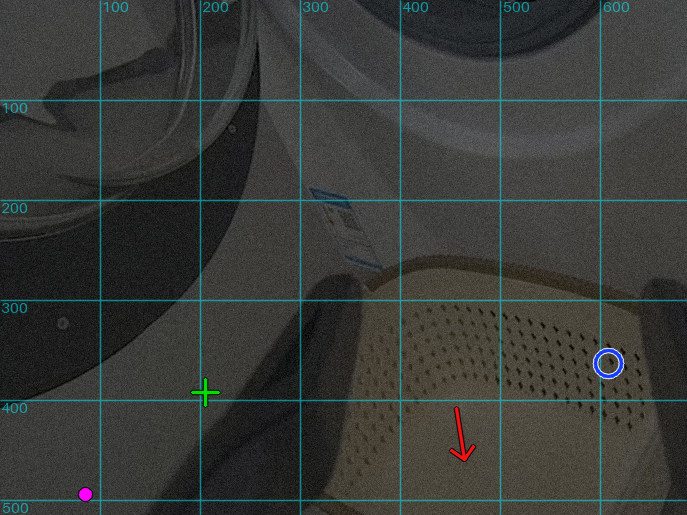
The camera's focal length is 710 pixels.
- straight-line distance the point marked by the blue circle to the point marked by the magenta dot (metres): 0.513
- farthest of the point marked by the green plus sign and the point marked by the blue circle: point marked by the green plus sign
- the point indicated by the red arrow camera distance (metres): 0.587
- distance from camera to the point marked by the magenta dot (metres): 0.743
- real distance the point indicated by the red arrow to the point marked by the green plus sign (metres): 0.312
